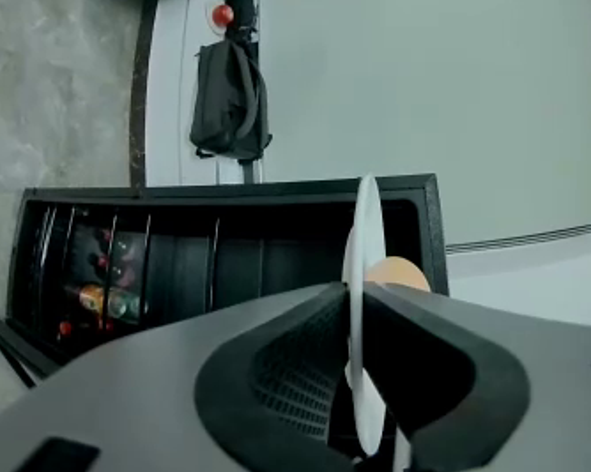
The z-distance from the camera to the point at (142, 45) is 0.906 metres.
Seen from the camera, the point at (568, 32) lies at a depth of 0.543 metres.
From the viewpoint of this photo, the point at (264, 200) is 0.398 metres away.
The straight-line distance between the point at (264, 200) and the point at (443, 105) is 0.844 metres.
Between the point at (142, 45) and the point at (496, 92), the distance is 1.493 metres.
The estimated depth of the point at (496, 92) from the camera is 0.739 metres.
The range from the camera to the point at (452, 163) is 0.867 metres.
